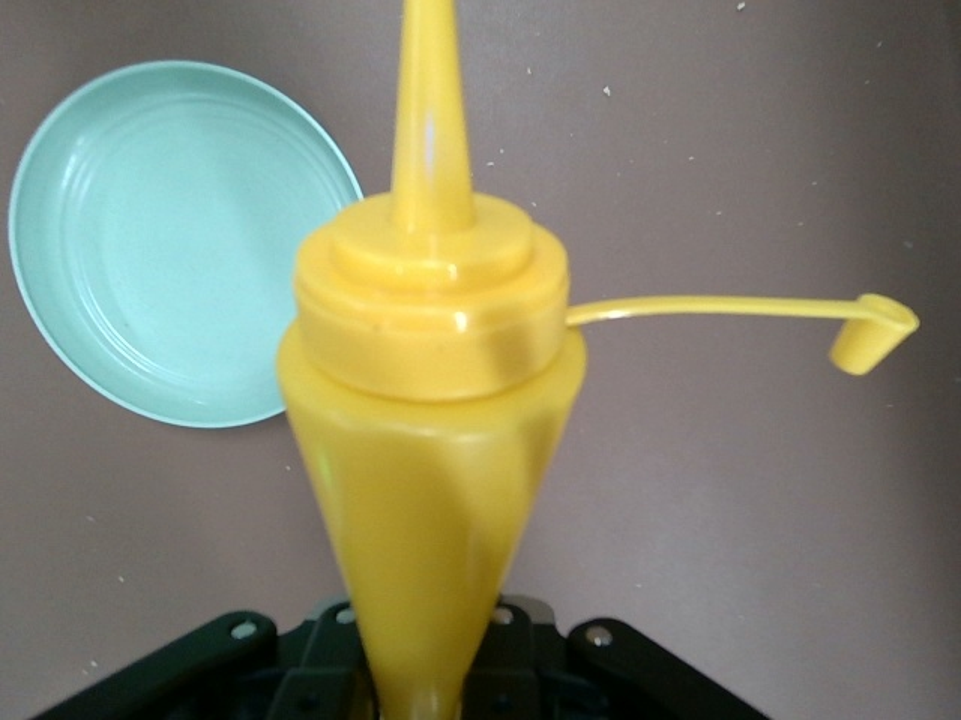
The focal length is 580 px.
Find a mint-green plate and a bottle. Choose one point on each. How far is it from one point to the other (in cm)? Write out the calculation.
Mint-green plate: at (165, 240), depth ≈ 33.8 cm
Bottle: at (428, 452), depth ≈ 6.9 cm
Offset across the image ≈ 19.8 cm
Depth offset = 33.8 - 6.9 = 26.9 cm
Distance = sqrt(offset across the image^2 + depth offset^2) = sqrt(19.8^2 + 26.9^2) = 33.4 cm
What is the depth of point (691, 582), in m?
0.396
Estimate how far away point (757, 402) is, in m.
0.373
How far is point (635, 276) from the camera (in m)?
0.356
